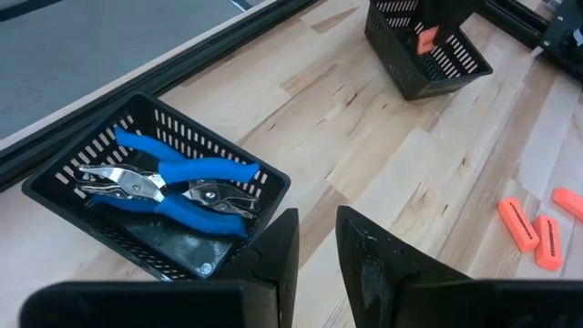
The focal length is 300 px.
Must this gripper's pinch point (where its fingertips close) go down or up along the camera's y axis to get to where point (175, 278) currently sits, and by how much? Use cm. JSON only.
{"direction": "down", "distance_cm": 6.0}

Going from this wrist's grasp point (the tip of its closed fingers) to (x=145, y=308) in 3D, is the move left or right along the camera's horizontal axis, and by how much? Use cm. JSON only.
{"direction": "left", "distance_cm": 2.8}

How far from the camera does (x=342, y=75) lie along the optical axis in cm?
38.6

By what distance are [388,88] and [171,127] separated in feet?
0.908

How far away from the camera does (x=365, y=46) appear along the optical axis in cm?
42.2

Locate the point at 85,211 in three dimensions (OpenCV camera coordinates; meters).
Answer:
(-0.169, 0.036, 0.236)

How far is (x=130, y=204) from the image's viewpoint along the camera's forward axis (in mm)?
235

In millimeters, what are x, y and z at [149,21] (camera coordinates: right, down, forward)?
(-730, -738, 1485)

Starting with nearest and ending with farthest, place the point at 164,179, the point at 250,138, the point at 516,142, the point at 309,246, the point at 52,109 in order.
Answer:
the point at 164,179
the point at 309,246
the point at 250,138
the point at 516,142
the point at 52,109

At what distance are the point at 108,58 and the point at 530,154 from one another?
61.92 inches

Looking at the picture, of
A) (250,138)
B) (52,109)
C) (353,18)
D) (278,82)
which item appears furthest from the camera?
(52,109)

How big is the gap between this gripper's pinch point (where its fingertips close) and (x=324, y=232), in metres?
0.181

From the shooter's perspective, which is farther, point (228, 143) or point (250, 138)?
point (250, 138)

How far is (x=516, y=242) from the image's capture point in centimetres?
32.2

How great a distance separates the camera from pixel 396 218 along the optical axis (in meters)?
0.307

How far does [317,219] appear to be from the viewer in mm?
289

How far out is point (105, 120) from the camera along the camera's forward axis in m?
0.234

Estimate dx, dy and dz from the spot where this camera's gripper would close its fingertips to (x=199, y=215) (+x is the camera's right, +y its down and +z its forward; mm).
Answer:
(-86, 20, 127)

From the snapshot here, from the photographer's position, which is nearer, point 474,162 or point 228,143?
point 228,143

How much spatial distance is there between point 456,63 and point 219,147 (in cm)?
34.8

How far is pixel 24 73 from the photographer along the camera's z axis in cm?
122.4

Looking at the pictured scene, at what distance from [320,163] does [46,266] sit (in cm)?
25.3

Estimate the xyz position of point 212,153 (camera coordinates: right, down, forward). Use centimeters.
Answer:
(-7.0, -1.2, 25.8)

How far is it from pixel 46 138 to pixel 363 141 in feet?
1.023

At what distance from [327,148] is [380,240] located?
0.257m

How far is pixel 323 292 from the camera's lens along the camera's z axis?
0.850 ft
